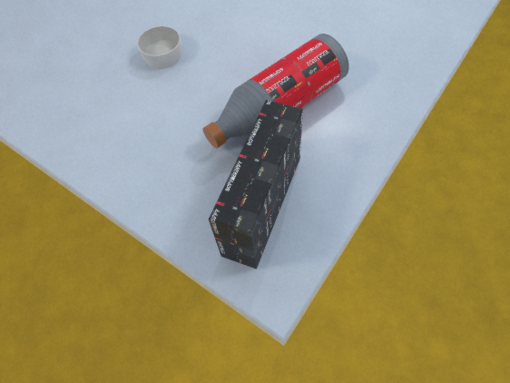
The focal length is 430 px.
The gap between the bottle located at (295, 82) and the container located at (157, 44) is 12.7 cm.
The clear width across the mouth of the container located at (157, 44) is 5.9 cm.
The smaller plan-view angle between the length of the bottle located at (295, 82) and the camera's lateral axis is 40°.
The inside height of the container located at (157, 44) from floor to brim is 2.4 cm.
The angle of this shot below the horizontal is 61°.
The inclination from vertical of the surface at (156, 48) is 90°.
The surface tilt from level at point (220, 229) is 90°.
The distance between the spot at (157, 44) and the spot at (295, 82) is 24.7 cm.
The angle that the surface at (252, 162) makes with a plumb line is 90°.
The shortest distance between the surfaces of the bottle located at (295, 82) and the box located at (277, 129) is 1.0 cm.
